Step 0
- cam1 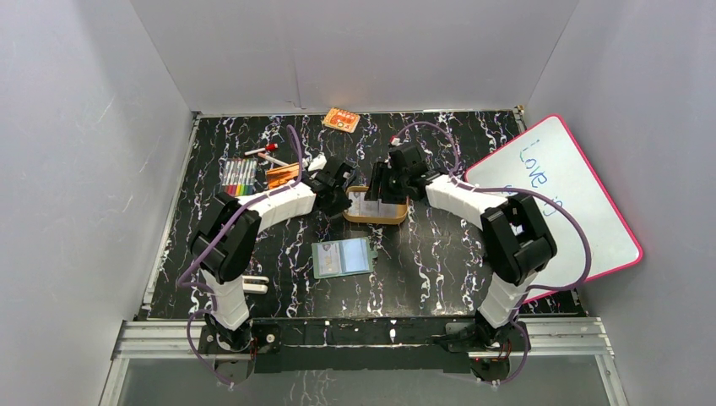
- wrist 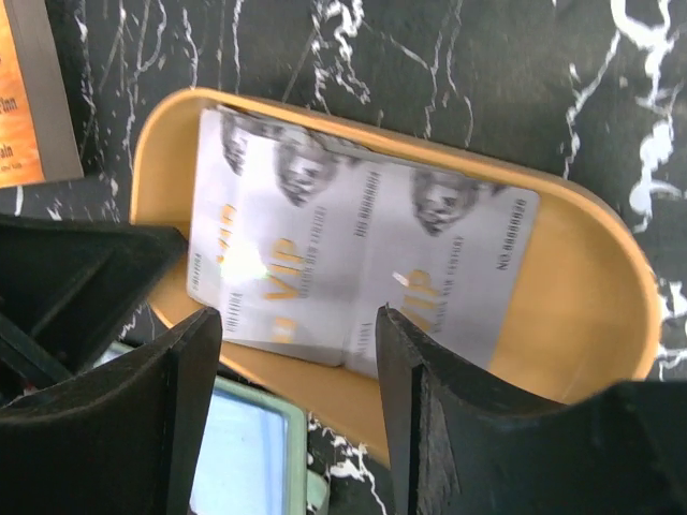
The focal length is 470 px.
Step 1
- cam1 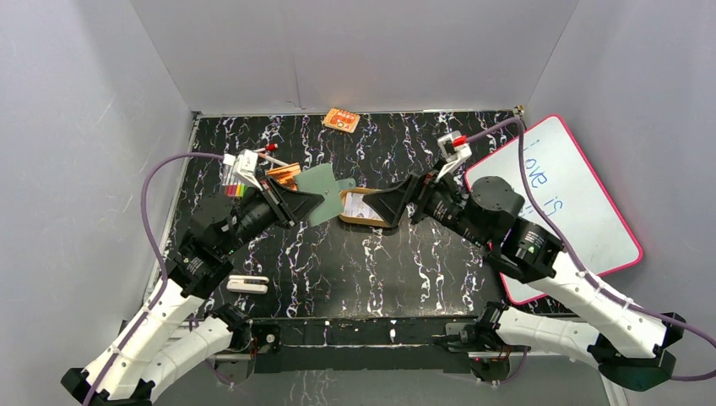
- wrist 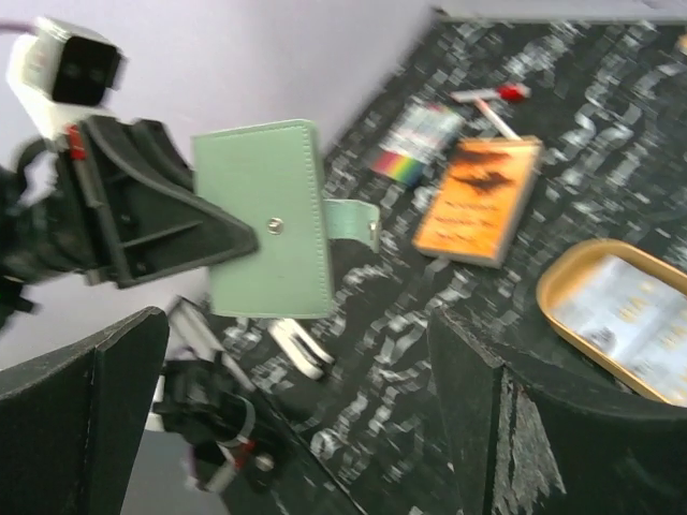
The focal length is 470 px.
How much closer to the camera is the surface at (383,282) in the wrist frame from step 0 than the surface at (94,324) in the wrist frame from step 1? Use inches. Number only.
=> 22.7
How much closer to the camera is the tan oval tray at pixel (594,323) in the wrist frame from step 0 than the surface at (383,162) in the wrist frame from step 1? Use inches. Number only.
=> 22.4
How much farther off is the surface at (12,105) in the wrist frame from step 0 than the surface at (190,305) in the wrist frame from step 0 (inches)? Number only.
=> 1.3
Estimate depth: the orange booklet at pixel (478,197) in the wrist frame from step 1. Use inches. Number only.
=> 23.4
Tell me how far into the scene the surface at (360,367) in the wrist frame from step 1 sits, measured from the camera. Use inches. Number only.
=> 22.8
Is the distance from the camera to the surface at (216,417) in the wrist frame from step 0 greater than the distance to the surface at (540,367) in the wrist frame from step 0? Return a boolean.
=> True
